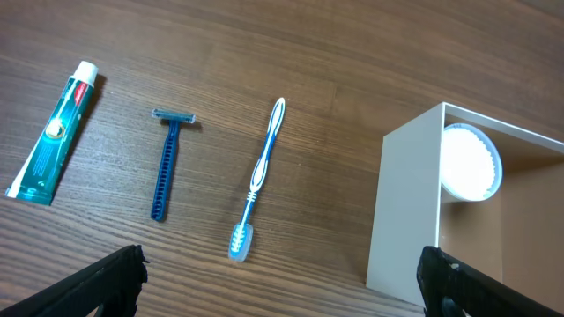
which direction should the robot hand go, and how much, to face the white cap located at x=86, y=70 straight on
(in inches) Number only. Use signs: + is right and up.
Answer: (-8, +1)
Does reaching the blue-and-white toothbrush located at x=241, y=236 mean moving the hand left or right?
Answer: left
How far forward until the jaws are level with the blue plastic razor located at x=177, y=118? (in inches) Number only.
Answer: 8
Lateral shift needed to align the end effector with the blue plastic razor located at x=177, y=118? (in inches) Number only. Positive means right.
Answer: -4
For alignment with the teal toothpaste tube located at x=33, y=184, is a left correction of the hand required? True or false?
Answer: True
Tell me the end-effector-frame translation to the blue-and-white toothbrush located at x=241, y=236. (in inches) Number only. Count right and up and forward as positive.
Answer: (-2, -5, +6)
